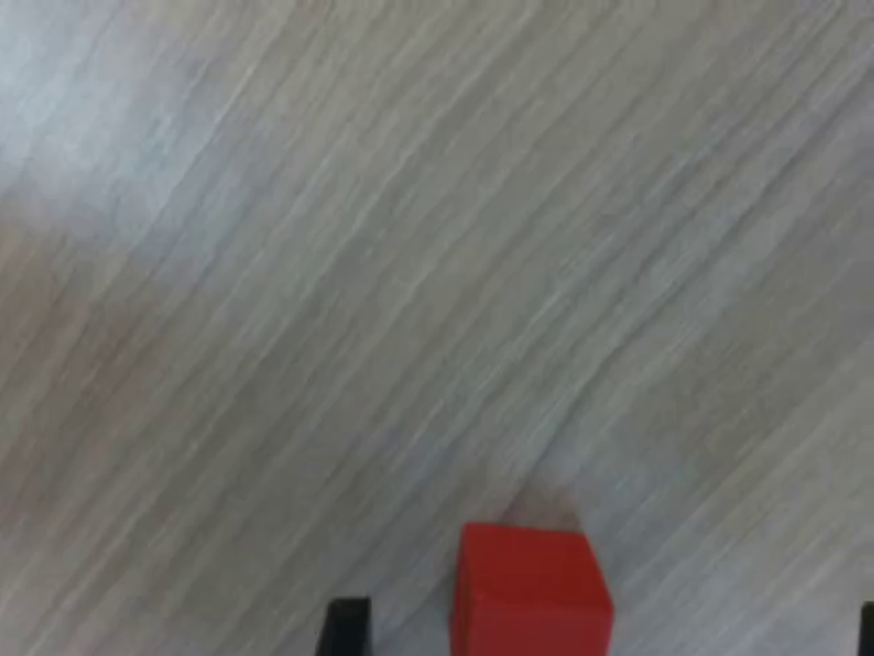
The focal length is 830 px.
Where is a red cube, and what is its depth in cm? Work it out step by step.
Pixel: (533, 597)
Edges: (456, 589), (607, 589)
Apparent size = 607 - 456 = 151 px
Physical size ≈ 2.8 cm
Distance = focal length * physical size / apparent size = 830 * 2.8 / 151 = 15.4 cm
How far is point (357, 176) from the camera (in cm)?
14.8
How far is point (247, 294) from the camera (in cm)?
15.4
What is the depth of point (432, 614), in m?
0.174
